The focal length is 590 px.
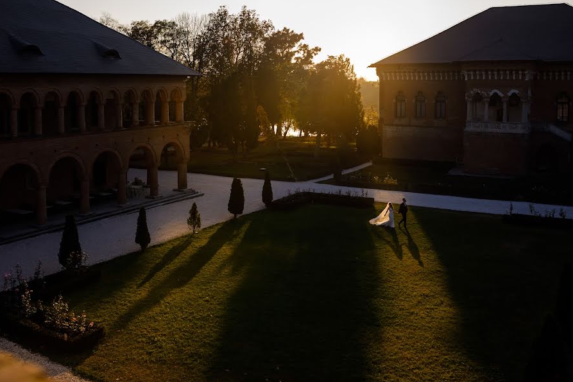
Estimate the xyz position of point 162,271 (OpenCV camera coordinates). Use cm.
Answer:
(-500, 322, 2381)

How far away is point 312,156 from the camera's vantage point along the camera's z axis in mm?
59565

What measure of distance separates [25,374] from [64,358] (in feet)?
3.55

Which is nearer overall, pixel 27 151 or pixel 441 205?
pixel 27 151

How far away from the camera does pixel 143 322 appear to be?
18.7m

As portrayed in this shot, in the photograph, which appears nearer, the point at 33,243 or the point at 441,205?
the point at 33,243

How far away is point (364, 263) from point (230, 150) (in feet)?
107

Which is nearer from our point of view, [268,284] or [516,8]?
[268,284]

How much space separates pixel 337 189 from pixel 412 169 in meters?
11.3

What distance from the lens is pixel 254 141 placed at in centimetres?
5440

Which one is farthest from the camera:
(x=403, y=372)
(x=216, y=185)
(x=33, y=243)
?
(x=216, y=185)

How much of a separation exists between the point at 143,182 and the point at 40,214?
1227 centimetres

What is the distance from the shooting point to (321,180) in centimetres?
4541

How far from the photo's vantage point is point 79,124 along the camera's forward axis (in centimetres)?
3207

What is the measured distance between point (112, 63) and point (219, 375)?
904 inches

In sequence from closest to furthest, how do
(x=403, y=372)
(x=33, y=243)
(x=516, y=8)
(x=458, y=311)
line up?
(x=403, y=372), (x=458, y=311), (x=33, y=243), (x=516, y=8)

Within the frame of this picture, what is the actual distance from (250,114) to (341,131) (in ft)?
36.2

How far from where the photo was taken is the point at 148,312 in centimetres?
1946

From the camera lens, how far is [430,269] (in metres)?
23.9

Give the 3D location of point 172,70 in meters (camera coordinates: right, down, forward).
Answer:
(-7.13, -7.58, 37.23)

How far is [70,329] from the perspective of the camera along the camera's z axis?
17.4 meters

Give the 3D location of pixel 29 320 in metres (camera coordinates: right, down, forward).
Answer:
(-7.91, 4.00, 18.27)

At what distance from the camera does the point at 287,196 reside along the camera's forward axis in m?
37.0
